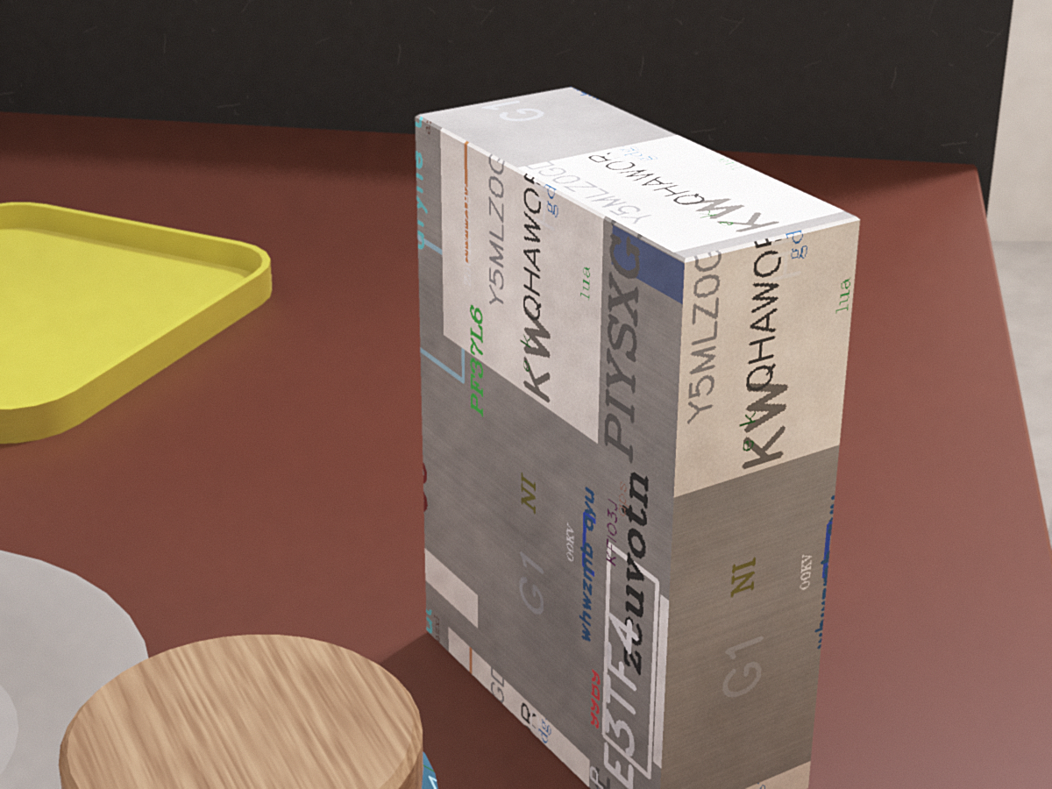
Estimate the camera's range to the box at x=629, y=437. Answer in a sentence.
It's roughly 0.524 metres from the lens.
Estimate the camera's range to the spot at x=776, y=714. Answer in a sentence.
It's roughly 0.573 metres from the lens.
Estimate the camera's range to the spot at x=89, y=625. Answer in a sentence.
It's roughly 0.650 metres from the lens.
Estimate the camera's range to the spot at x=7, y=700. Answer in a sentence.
It's roughly 0.632 metres from the lens.
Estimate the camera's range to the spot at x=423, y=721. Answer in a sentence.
It's roughly 0.629 metres from the lens.
